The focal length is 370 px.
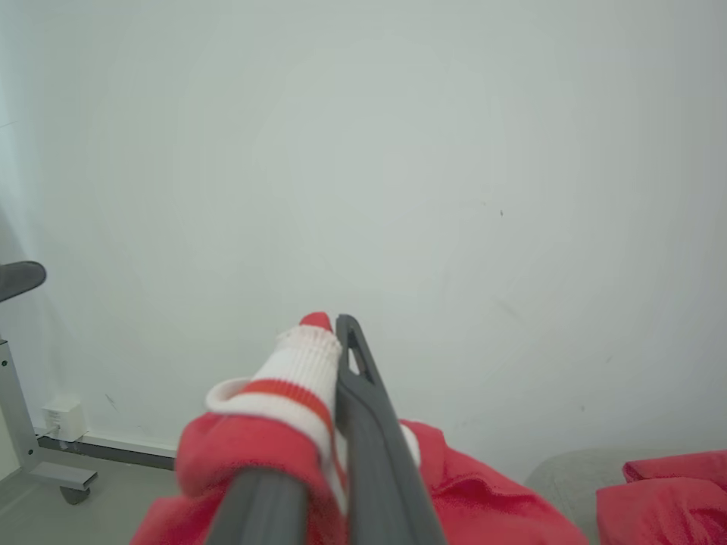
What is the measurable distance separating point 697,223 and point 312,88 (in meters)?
0.624

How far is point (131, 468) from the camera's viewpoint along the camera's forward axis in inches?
33.23

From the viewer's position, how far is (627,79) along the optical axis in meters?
0.552

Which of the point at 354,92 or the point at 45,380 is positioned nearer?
the point at 354,92

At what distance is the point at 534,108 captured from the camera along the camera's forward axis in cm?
58.1

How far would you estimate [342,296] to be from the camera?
0.689 meters

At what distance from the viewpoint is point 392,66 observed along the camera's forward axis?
23.71 inches

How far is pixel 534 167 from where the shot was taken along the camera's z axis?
1.957 ft

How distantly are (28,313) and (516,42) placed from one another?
3.863ft

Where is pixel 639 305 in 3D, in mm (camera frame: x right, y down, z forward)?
(433, 53, 605)

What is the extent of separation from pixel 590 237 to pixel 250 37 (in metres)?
0.637

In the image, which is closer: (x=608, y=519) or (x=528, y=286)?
(x=608, y=519)

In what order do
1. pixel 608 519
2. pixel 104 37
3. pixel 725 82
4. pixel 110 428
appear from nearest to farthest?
pixel 608 519
pixel 725 82
pixel 104 37
pixel 110 428

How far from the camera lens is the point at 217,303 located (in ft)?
2.421

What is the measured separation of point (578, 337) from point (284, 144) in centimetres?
59.7

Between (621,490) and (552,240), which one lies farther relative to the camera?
(552,240)

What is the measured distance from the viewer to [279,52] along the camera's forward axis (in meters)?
0.624

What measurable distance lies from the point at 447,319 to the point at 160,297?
0.595 m

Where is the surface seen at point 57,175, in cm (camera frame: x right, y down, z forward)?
(-66.0, -21.2, 74.5)

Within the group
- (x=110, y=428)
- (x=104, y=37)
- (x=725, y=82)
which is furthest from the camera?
(x=110, y=428)

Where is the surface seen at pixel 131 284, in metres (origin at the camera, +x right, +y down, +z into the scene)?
(-0.510, 0.024, 0.765)

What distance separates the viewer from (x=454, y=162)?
0.614m

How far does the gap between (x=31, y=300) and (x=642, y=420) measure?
130.8 cm
